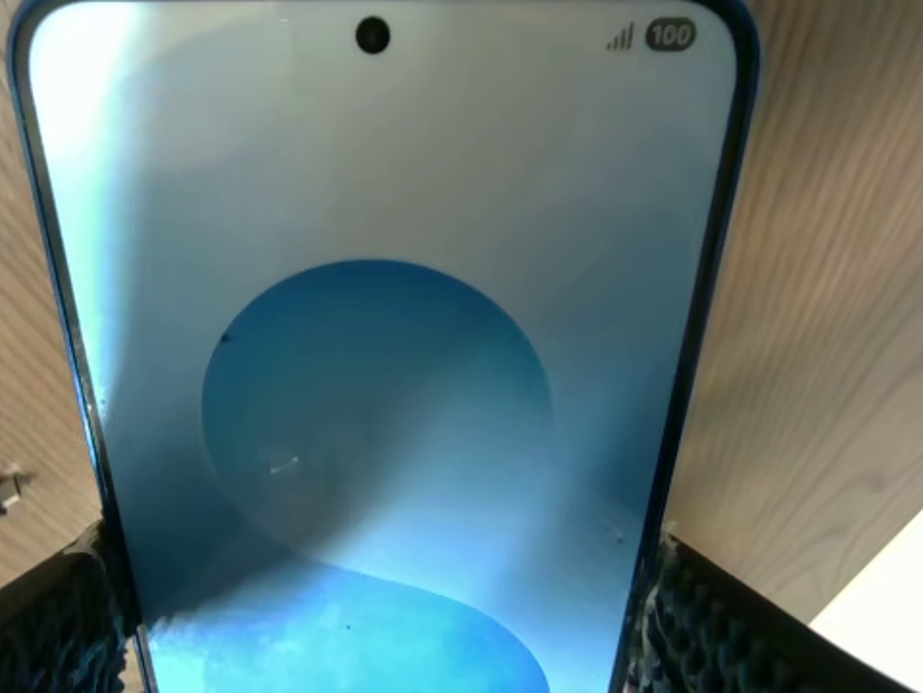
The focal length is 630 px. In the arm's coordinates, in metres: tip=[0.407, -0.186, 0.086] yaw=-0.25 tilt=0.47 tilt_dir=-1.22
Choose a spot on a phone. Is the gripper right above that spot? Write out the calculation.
Phone: at (383, 199)
Where the gripper would land: (380, 568)
Offset right in the picture ≈ 0.005 m
Offset up in the picture ≈ 0.052 m
Picture right, in the arm's axes = (cos(yaw), sin(yaw)) = (cos(-0.25), sin(-0.25)) = (0.969, -0.247)
Picture up, in the arm's axes = (-sin(yaw), cos(yaw)) = (0.247, 0.969)
Move = offset right × picture right + offset up × picture up = 0.005 × (0.969, -0.247) + 0.052 × (0.247, 0.969) = (0.018, 0.049) m
Goal = tip + move = (0.407, -0.186) + (0.018, 0.049) = (0.425, -0.137) m
Length of the move = √(0.018² + 0.049²) = 0.052 m
Lined up (within 0.02 m)? 0.052 ≥ 0.02, so no
